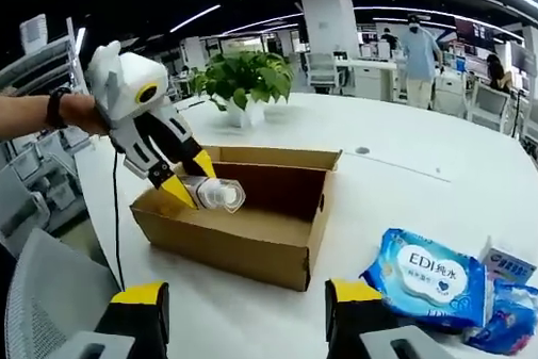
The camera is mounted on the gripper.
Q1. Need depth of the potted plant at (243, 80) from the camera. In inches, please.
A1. Estimated at 27.3 in.

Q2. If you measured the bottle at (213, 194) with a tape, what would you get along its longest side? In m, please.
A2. 0.063 m, roughly.

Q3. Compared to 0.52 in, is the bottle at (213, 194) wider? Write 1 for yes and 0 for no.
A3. 1

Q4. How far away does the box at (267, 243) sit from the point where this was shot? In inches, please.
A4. The depth is 9.1 in.

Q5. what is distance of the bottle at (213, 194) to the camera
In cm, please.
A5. That's 22.7 cm.

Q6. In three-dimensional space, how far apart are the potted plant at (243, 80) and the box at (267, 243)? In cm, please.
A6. Estimated: 62.1 cm.

